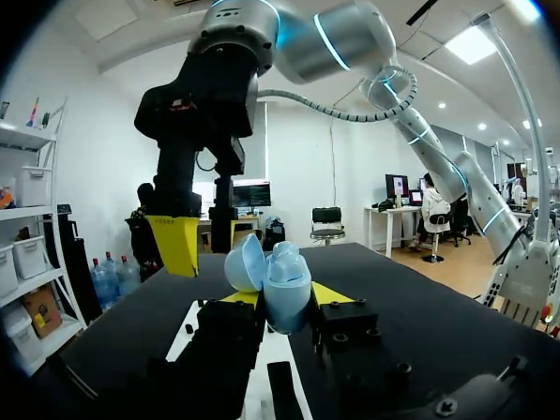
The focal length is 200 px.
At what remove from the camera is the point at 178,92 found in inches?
4.70

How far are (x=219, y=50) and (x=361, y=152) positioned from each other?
3.07m

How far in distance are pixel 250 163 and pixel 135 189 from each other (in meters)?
1.77

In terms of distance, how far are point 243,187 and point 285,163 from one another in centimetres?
72.7

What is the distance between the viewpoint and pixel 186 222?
10.2 centimetres

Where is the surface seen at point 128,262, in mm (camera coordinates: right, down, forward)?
(-1456, 505, 1427)

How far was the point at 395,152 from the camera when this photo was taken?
2807mm

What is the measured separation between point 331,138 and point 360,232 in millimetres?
1535

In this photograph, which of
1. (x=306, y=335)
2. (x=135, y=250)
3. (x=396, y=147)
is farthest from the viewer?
(x=396, y=147)

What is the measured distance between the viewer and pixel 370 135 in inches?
109.79

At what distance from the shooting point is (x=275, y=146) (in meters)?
2.85

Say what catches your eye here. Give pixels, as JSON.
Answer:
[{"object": "earbud case", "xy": [281, 285]}]

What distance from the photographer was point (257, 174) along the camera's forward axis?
2.88 meters

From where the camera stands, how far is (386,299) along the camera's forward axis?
0.29 meters

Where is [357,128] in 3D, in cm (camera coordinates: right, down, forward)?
(123.1, -129.4, 278.4)

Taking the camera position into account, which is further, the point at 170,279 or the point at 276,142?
the point at 276,142

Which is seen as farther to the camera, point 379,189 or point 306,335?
point 379,189

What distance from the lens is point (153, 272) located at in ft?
5.77
